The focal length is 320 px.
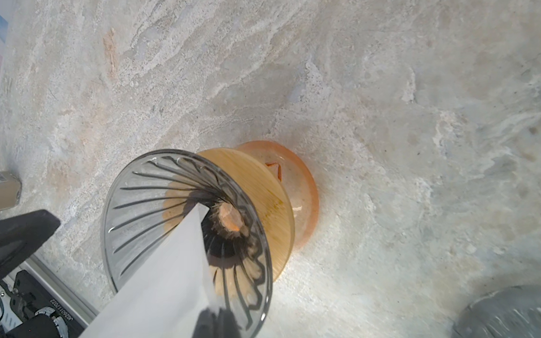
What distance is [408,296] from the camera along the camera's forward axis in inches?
11.64

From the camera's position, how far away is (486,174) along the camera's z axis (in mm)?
268

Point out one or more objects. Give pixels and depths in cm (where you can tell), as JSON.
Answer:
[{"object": "dripper", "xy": [129, 206], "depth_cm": 19.1}, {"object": "coffee filter", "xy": [159, 294]}]

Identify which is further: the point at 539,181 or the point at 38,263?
the point at 38,263

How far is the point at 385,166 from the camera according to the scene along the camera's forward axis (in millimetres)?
286

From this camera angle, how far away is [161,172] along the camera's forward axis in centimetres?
18.4

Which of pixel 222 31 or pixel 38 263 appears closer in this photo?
pixel 222 31

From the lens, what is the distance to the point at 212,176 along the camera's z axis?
0.173 meters

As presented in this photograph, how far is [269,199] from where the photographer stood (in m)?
0.213

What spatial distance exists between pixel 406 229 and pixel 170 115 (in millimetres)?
246

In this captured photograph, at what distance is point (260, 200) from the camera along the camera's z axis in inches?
8.41

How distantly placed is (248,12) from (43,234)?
253mm

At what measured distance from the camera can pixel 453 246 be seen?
0.281m

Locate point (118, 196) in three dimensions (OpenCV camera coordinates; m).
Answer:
(-0.092, 0.016, 0.184)

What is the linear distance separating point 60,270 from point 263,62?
38.9 centimetres

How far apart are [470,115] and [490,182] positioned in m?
0.048

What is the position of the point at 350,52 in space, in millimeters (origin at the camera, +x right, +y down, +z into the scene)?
(64, -92, 280)

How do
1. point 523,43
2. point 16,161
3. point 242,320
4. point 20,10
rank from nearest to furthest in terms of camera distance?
point 242,320
point 523,43
point 20,10
point 16,161
